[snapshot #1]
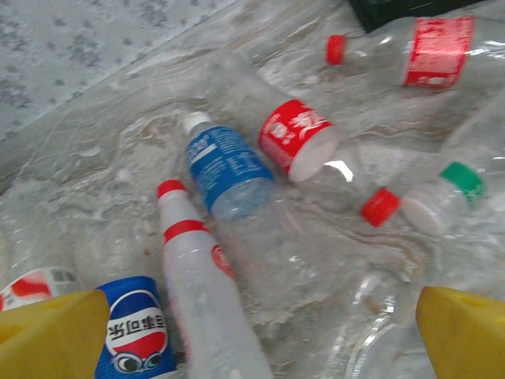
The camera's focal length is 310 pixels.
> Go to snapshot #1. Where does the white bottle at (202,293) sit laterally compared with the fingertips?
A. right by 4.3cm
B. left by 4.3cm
B
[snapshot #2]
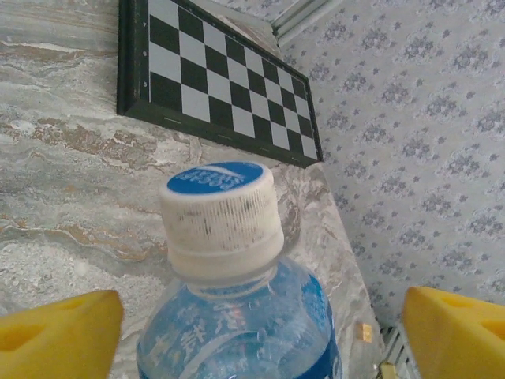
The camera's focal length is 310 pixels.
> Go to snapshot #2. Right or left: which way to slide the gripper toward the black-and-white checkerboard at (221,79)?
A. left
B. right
A
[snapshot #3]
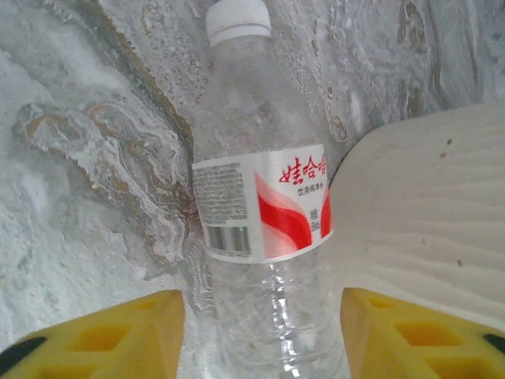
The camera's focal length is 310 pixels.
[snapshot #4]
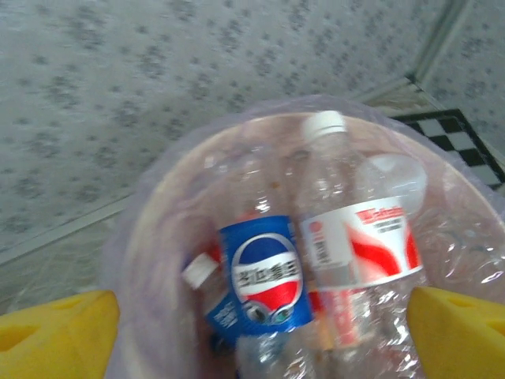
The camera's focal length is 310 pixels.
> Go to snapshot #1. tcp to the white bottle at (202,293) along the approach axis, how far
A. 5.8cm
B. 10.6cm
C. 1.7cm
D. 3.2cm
B
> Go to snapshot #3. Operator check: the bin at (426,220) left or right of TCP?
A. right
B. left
A
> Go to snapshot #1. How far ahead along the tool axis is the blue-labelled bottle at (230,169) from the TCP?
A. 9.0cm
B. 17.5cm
B
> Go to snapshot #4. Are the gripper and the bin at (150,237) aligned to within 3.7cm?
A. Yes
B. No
B
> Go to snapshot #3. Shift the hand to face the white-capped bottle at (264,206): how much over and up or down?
right by 0.2cm; up by 1.0cm
